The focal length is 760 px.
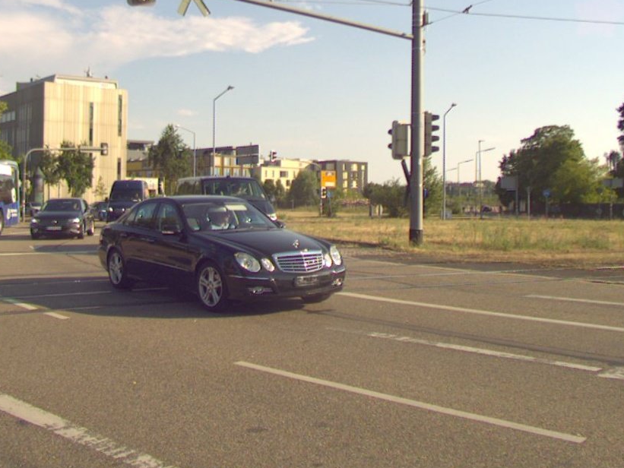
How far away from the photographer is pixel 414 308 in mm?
10256

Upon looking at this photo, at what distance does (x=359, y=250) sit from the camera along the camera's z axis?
20402mm

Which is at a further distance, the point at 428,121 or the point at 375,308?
the point at 428,121

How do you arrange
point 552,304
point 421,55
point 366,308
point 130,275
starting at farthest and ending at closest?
point 421,55
point 130,275
point 552,304
point 366,308

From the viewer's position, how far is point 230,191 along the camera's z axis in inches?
806

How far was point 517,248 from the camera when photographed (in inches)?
791

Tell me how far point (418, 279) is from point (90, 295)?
19.0ft

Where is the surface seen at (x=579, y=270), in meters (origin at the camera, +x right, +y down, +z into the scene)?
(5.12, 0.66, 15.65)

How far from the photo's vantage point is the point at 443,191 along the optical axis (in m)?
78.8

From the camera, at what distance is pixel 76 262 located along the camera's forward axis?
1727 cm

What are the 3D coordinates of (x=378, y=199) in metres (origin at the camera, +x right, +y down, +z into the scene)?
(6.65, -3.57, 79.95)

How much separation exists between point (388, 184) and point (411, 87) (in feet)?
197

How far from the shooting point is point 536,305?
35.5 feet

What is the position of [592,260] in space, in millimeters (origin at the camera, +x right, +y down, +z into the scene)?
(6350, 546, 18575)

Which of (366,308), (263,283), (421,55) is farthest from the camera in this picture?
(421,55)

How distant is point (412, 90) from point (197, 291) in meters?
11.8

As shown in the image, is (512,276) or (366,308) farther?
(512,276)

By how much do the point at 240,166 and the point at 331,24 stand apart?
3127 centimetres

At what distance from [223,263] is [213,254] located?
0.54 ft

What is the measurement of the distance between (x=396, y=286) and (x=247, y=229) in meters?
2.76

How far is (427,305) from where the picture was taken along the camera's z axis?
1062 cm

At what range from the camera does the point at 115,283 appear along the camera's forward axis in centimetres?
1187

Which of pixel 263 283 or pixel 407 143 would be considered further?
pixel 407 143
